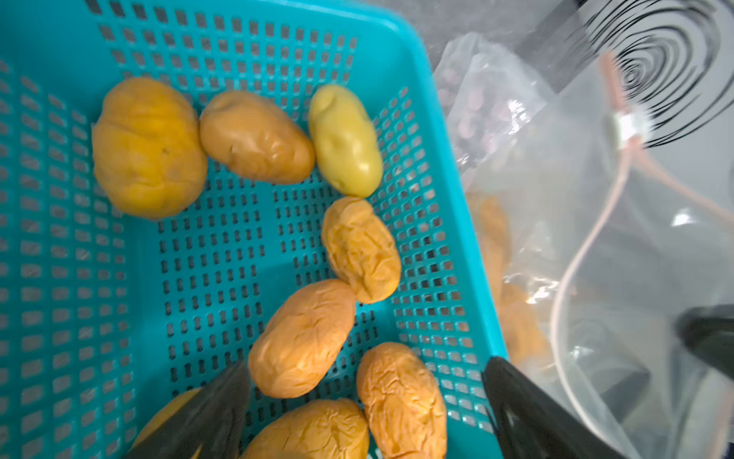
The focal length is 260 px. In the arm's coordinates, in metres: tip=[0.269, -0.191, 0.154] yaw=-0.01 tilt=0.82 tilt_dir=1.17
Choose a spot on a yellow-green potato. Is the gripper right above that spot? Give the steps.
Yellow-green potato: pixel (345, 138)
Where the gripper would land: (316, 347)
Error right in the picture ~ 0.015 m
Error up in the picture ~ 0.148 m
Picture right, in the arm's axes = (cos(yaw), sin(yaw)) = (cos(-0.01), sin(-0.01)) = (1.000, -0.010)
Picture up, in the arm's axes = (-sin(yaw), cos(yaw)) = (0.010, 1.000)
Move = error right * picture right + error up * picture up = 0.015 * (1.000, -0.010) + 0.148 * (0.010, 1.000) = (0.016, 0.148) m
Goal = tip + move = (0.269, -0.191) + (0.016, 0.148) = (0.285, -0.043) m
Length of the move = sqrt(0.016**2 + 0.148**2) = 0.149 m
Lined up (within 0.02 m)? 0.149 >= 0.02, so no
